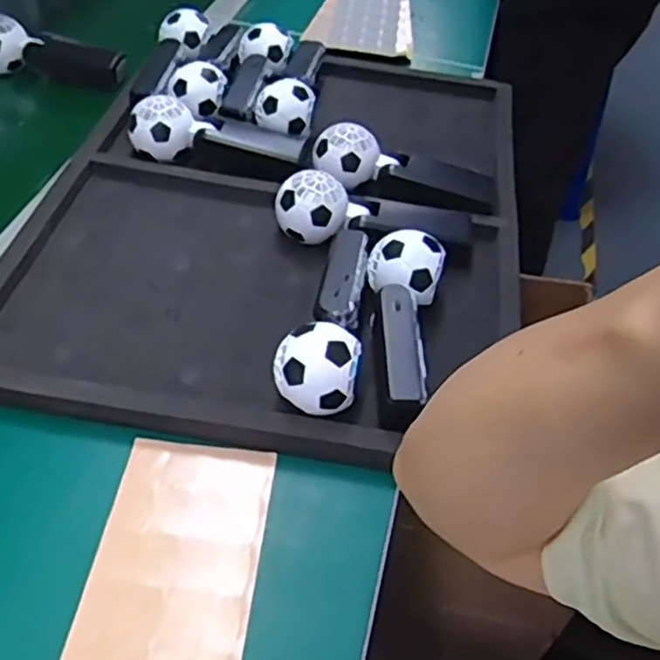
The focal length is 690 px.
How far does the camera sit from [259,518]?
1.499ft

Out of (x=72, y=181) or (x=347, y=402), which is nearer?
(x=347, y=402)

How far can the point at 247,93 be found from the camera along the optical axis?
2.471ft

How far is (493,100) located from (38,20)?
59.37 inches

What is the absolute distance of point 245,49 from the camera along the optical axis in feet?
2.54

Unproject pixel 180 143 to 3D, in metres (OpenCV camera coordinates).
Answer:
(-0.145, -0.181, 0.673)

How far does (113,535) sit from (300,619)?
13.3 centimetres

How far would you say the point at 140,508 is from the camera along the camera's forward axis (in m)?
0.46

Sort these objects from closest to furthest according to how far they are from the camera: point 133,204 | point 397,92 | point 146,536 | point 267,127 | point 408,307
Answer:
point 146,536 < point 408,307 < point 133,204 < point 267,127 < point 397,92

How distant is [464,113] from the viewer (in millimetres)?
804

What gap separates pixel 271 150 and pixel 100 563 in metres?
0.41

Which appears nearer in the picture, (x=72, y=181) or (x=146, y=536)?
(x=146, y=536)

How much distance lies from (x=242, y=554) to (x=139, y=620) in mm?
70

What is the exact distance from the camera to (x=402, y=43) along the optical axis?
3.009 feet

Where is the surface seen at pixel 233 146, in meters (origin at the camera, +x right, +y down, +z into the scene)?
(-0.093, -0.177, 0.668)

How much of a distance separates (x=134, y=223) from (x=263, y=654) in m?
0.38

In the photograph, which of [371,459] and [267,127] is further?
[267,127]

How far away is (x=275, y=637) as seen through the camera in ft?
1.33

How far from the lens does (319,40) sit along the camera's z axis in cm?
90.2

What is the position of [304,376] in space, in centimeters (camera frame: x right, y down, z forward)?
(-1.7, 3.1, 46.4)

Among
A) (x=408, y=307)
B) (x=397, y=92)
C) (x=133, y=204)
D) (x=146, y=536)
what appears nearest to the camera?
(x=146, y=536)

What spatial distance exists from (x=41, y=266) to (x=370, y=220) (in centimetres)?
28.0

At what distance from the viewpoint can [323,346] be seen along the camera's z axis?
1.525 ft
